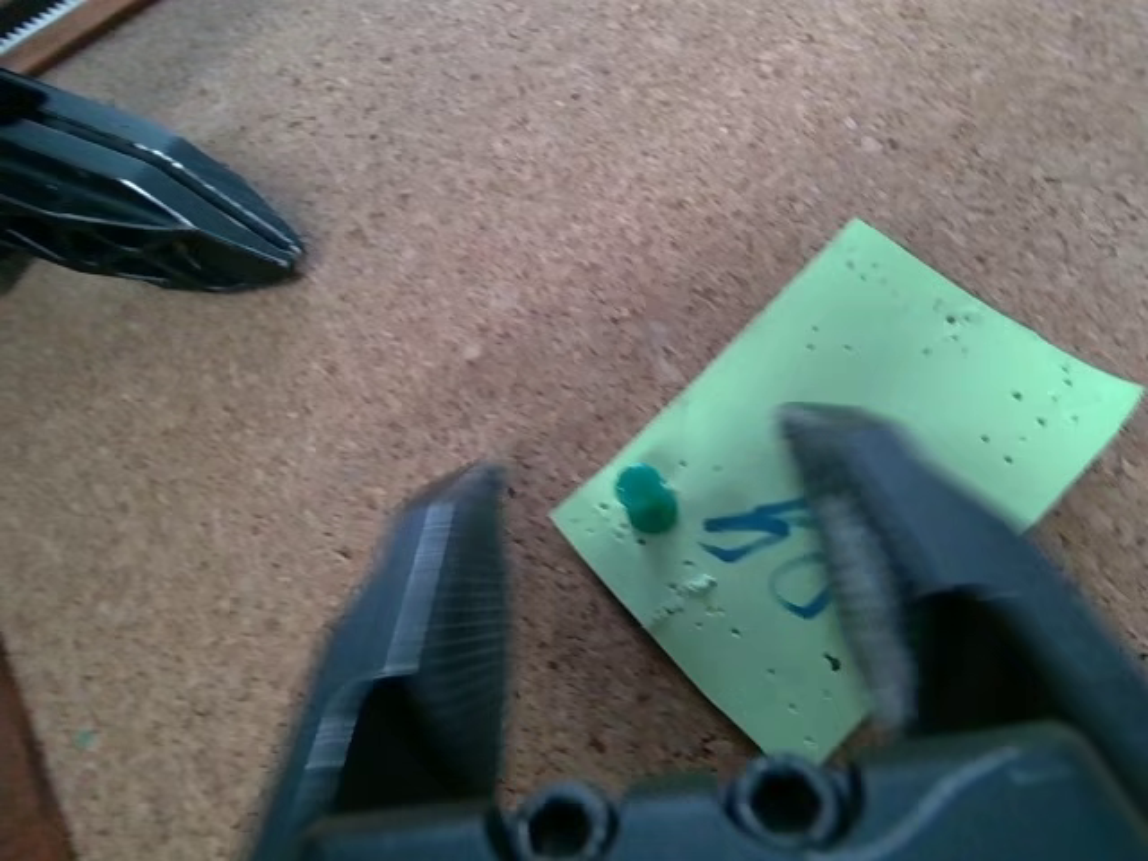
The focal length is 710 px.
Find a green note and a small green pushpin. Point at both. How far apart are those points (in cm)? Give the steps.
Green note: pixel (897, 397), depth ≈ 11.7 cm
Small green pushpin: pixel (646, 501), depth ≈ 10.9 cm
Gap in the image plane ≈ 4.6 cm
Depth gap = 11.7 − 10.9 = 0.8 cm
Total distance = √(gap in the image plane² + depth gap²) = √(4.6² + 0.8²) = 4.7 cm
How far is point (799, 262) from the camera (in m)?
0.135
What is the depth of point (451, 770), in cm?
7.2
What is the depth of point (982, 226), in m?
0.131
